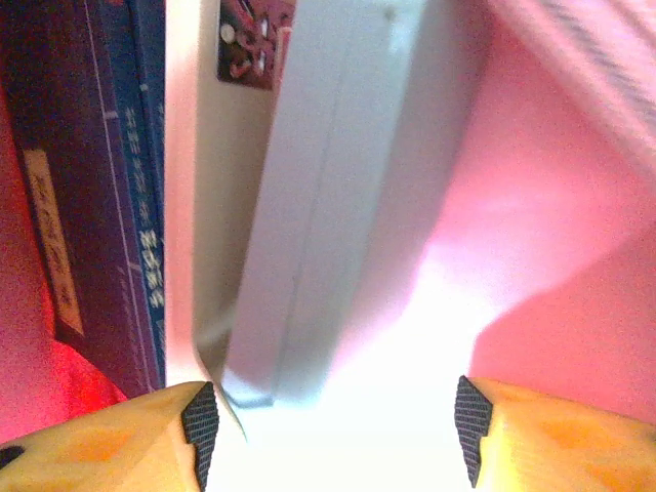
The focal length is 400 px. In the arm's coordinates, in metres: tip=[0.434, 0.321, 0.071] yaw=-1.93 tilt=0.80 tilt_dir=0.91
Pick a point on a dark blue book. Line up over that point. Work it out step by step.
Dark blue book: pixel (92, 185)
Spot straight below the gripper: (415, 348)
Error right in the picture ≈ -0.107 m
Error up in the picture ≈ 0.048 m
Picture right, in the arm's axes = (cos(yaw), sin(yaw)) = (cos(-1.93), sin(-1.93)) = (-0.352, -0.936)
Picture up, in the arm's axes = (-sin(yaw), cos(yaw)) = (0.936, -0.352)
Move = error right × picture right + error up × picture up = -0.107 × (-0.352, -0.936) + 0.048 × (0.936, -0.352) = (0.083, 0.083) m
Goal = tip + move = (0.434, 0.321) + (0.083, 0.083) = (0.517, 0.404) m
Length of the move = √(0.083² + 0.083²) = 0.117 m
Lined up to begin with (within 0.02 m)? 0.117 ≥ 0.02, so no
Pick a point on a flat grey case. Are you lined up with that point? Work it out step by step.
Flat grey case: pixel (328, 185)
Spot straight below the gripper: (415, 348)
Error right in the picture ≈ 0.005 m (as if seen from straight overhead; perspective puts the point's pixel left of the landing spot)
Error up in the picture ≈ 0.050 m
Picture right, in the arm's axes = (cos(yaw), sin(yaw)) = (cos(-1.93), sin(-1.93)) = (-0.352, -0.936)
Picture up, in the arm's axes = (-sin(yaw), cos(yaw)) = (0.936, -0.352)
Move = error right × picture right + error up × picture up = 0.005 × (-0.352, -0.936) + 0.050 × (0.936, -0.352) = (0.045, -0.022) m
Goal = tip + move = (0.434, 0.321) + (0.045, -0.022) = (0.479, 0.299) m
Length of the move = √(0.045² + (-0.022)²) = 0.050 m
Lined up (within 0.02 m)? 0.050 ≥ 0.02, so no
